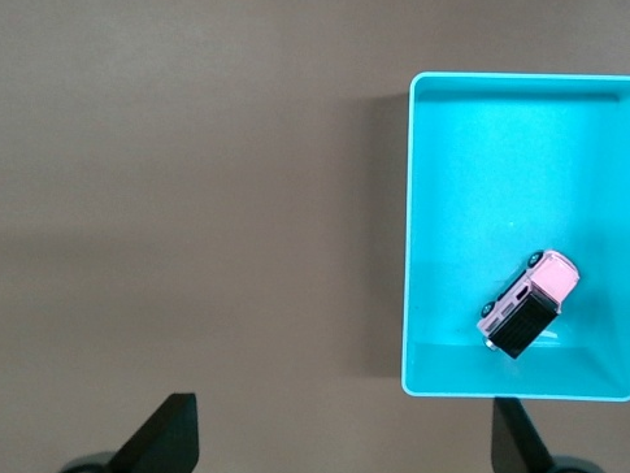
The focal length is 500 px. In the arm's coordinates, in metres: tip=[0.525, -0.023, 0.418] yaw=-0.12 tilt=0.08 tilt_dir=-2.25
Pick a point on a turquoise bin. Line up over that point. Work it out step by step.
Turquoise bin: pixel (529, 163)
Going straight down, the gripper lands at: (386, 209)
Offset right in the picture ≈ 0.158 m
Offset up in the picture ≈ 0.051 m
Picture right, in the arm's axes = (cos(yaw), sin(yaw)) = (cos(-0.12), sin(-0.12)) = (0.993, -0.120)
Picture up, in the arm's axes = (-sin(yaw), cos(yaw)) = (0.120, 0.993)
Move = offset right × picture right + offset up × picture up = 0.158 × (0.993, -0.120) + 0.051 × (0.120, 0.993) = (0.163, 0.032) m
New position = tip + move = (0.525, -0.023) + (0.163, 0.032) = (0.688, 0.009) m
Length of the move = √(0.163² + 0.032²) = 0.166 m
Lined up to begin with (within 0.02 m)? 0.166 ≥ 0.02, so no
